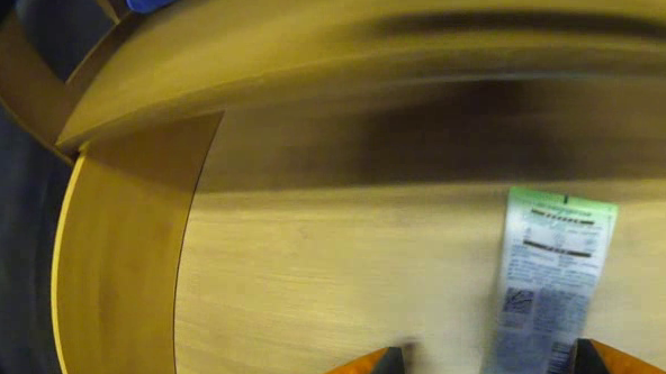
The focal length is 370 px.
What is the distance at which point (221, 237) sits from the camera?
0.825 ft

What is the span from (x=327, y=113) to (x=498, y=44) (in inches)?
6.69

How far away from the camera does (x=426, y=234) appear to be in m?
0.186

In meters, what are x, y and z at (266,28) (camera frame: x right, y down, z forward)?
(-0.035, -0.073, 0.140)

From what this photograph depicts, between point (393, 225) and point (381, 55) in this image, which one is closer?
point (381, 55)

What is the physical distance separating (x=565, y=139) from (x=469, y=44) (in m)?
0.117

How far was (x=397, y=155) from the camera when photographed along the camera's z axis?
213 millimetres

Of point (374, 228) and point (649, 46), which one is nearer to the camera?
point (649, 46)

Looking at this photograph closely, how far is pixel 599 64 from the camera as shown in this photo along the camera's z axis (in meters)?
0.080

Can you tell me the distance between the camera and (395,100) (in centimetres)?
23.2

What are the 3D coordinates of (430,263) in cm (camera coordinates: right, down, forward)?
(4.8, 4.5, 17.9)

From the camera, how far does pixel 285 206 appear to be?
0.236 metres

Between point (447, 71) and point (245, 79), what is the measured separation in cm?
7.1

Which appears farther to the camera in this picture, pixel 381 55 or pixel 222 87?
pixel 222 87

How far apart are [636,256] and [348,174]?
17.0 centimetres

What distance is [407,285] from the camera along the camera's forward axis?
18.0 cm

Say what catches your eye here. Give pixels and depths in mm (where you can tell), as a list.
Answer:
- tube [547,307]
- open drawer [300,284]: 209 mm

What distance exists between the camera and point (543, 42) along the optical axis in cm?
8.5
